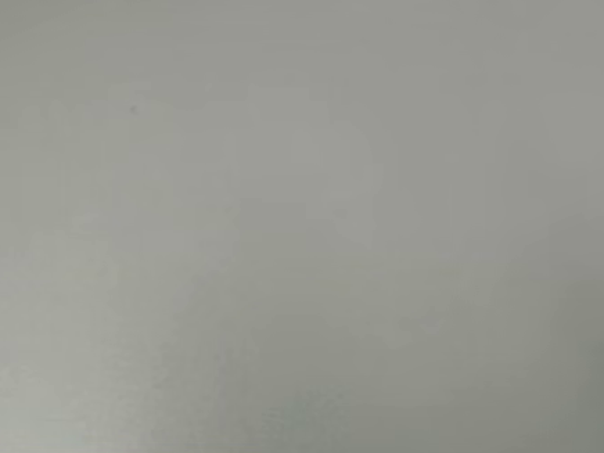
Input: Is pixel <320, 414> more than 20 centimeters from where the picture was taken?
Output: yes
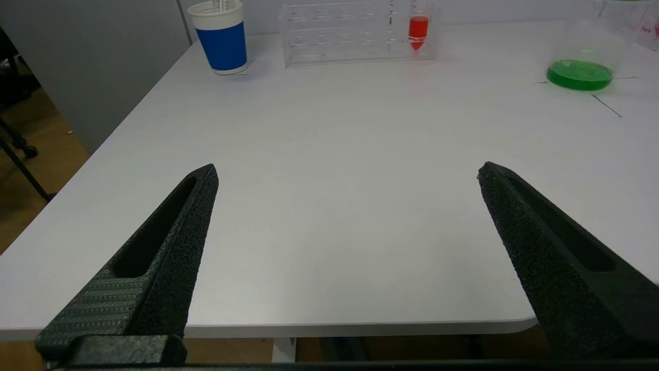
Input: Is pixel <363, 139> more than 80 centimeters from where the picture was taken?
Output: no
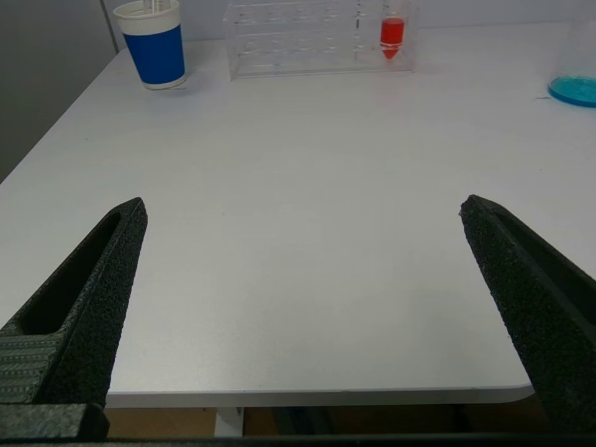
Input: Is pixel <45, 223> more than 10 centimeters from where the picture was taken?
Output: yes
